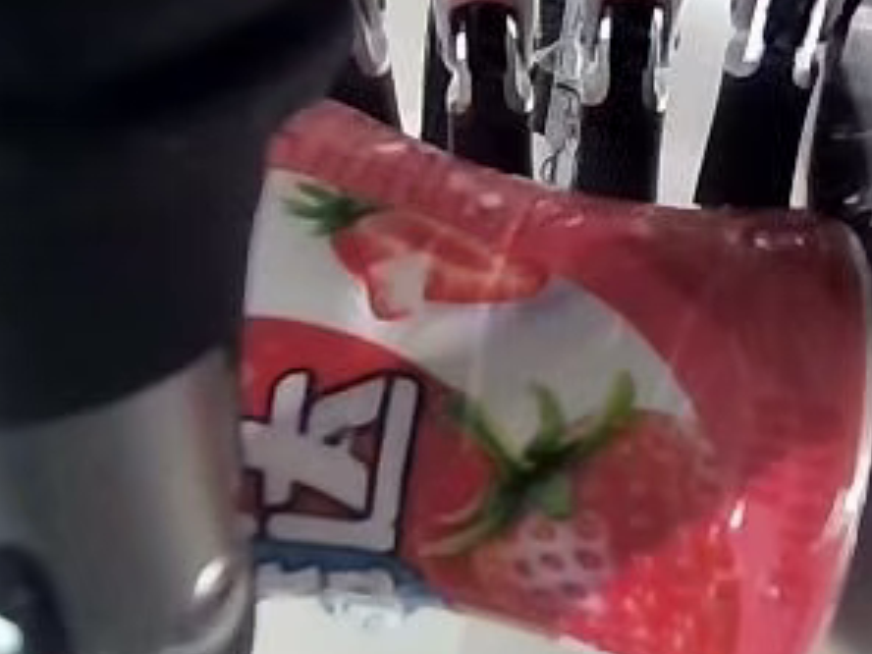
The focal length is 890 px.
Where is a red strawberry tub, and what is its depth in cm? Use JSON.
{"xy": [572, 416], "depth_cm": 8.9}
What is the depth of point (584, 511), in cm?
8.8
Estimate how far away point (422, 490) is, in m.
0.089
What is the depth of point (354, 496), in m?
0.089
